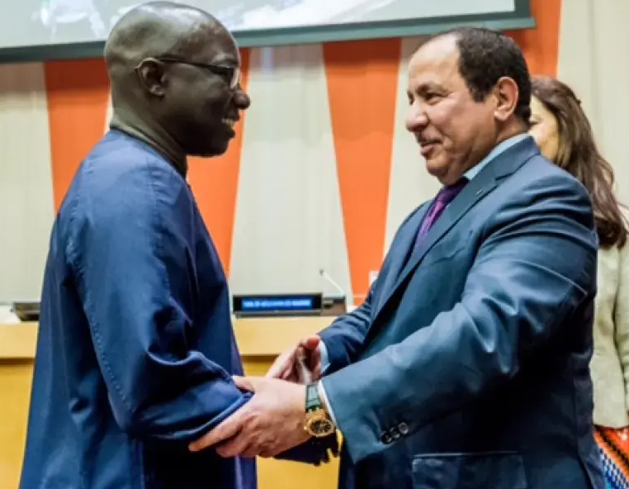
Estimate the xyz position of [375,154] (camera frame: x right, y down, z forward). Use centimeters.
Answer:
(34, -50, 493)

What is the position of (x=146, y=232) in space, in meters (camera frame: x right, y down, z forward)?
(-0.21, -0.02, 1.13)

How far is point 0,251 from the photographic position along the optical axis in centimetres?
534

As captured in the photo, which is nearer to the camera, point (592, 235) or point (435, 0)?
point (592, 235)

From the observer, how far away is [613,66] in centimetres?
467

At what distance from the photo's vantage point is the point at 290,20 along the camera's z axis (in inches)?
189

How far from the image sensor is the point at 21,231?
5330 mm

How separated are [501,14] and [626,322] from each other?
121 inches

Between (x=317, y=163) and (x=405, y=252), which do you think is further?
(x=317, y=163)

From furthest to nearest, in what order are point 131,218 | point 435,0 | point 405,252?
point 435,0
point 405,252
point 131,218

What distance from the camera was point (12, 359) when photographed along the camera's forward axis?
2.97m

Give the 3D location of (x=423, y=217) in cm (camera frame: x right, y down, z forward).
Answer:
(19, -5, 154)

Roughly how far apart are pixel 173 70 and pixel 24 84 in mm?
4456

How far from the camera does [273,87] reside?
199 inches

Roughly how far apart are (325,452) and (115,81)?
25.9 inches

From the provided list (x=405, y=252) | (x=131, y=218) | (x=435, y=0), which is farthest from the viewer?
(x=435, y=0)

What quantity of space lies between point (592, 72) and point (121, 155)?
4.01 m

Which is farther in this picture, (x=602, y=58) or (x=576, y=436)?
(x=602, y=58)

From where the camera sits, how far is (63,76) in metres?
5.35

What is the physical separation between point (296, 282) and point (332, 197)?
0.52 meters

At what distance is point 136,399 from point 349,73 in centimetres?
408

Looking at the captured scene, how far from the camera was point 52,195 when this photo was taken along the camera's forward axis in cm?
533

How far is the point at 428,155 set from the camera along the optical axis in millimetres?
1448
